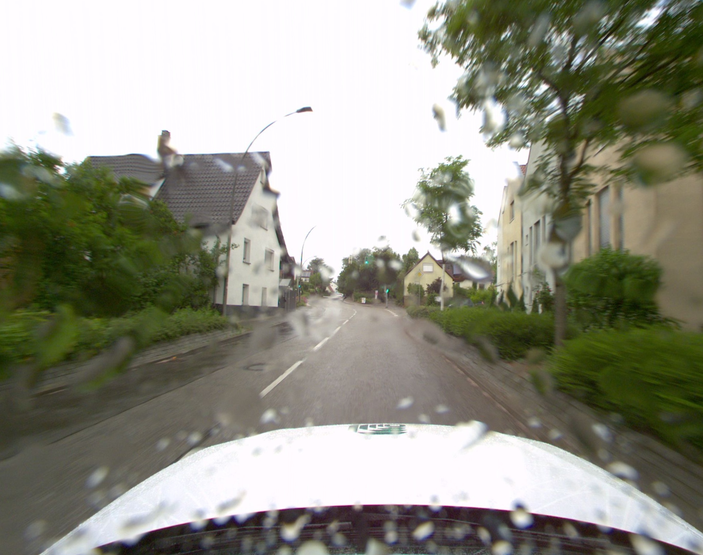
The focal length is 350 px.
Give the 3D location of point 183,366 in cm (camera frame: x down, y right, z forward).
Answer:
(246, -463, 998)

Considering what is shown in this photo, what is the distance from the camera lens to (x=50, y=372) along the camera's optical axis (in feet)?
20.3

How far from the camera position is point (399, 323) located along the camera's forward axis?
57.7ft

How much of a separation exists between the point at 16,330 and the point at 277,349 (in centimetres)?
520

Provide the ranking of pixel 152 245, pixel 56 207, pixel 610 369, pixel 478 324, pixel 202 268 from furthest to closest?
1. pixel 202 268
2. pixel 152 245
3. pixel 56 207
4. pixel 478 324
5. pixel 610 369

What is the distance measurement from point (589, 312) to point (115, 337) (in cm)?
1189

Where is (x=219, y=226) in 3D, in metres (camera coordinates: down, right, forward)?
(-2.27, -5.97, 16.58)

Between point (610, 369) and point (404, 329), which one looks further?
point (404, 329)

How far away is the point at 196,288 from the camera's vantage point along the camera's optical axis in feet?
50.1

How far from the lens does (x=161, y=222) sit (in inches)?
618

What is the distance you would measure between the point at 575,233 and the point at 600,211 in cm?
180

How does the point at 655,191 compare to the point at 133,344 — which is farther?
the point at 655,191

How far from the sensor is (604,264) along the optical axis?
8.79 m

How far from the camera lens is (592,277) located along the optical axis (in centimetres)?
870

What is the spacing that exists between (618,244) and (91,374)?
14213 millimetres

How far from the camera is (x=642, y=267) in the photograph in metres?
8.57

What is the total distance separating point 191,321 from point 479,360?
836 cm

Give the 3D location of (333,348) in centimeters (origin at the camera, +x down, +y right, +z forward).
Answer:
(199, -47, 984)

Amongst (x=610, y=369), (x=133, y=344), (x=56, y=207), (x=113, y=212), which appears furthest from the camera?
(x=113, y=212)

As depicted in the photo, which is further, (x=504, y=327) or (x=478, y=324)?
(x=478, y=324)

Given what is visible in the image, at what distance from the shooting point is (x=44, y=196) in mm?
9984

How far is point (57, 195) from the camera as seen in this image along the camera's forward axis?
33.7 feet

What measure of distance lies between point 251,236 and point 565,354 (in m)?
17.8
